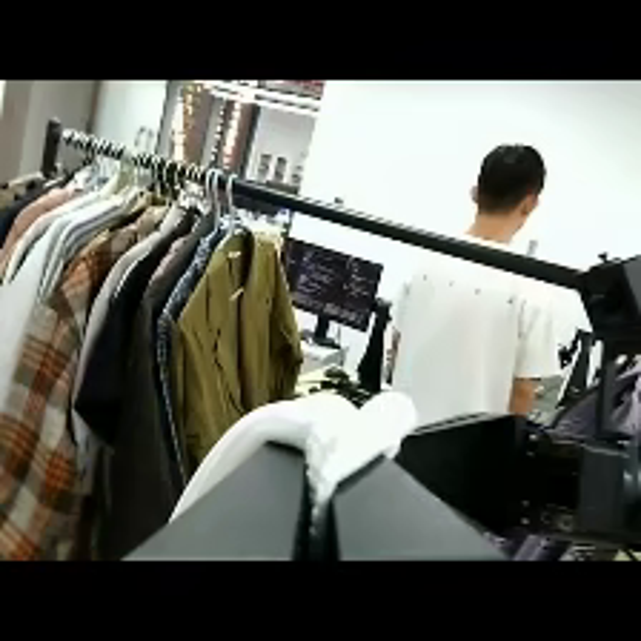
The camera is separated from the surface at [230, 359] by 52.2 inches.
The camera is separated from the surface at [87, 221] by 46.1 inches.
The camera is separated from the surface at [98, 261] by 44.5 inches.
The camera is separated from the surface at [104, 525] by 45.3 inches.
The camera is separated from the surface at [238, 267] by 52.5 inches.
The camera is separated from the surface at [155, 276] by 44.3 inches.
